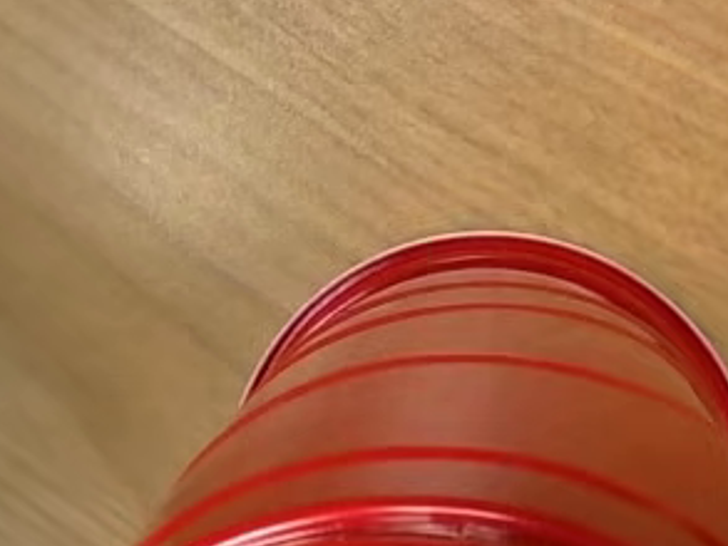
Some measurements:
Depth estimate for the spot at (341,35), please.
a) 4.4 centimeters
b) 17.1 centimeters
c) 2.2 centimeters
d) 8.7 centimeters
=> b) 17.1 centimeters
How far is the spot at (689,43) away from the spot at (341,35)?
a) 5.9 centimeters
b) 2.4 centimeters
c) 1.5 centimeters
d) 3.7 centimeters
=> a) 5.9 centimeters
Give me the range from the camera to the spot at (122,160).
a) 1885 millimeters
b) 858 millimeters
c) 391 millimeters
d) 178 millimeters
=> d) 178 millimeters
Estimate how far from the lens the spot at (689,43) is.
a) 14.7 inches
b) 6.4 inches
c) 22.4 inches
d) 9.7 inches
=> b) 6.4 inches
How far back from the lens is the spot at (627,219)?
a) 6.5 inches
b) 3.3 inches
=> a) 6.5 inches
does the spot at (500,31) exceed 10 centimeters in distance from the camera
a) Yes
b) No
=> a) Yes
